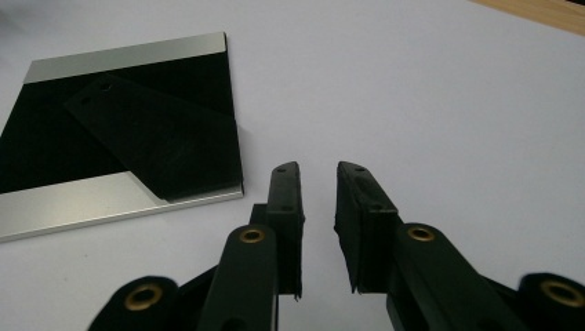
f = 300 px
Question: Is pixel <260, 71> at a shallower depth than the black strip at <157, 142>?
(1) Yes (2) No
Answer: 2

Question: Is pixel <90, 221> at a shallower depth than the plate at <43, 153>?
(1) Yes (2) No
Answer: 1

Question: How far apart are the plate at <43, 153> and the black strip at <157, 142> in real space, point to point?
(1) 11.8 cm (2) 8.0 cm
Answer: 2

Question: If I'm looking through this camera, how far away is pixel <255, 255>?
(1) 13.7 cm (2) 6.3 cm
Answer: 2

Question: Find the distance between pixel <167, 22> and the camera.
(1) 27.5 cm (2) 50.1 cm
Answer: 1

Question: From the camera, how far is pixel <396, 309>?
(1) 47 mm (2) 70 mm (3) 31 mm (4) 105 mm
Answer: 2

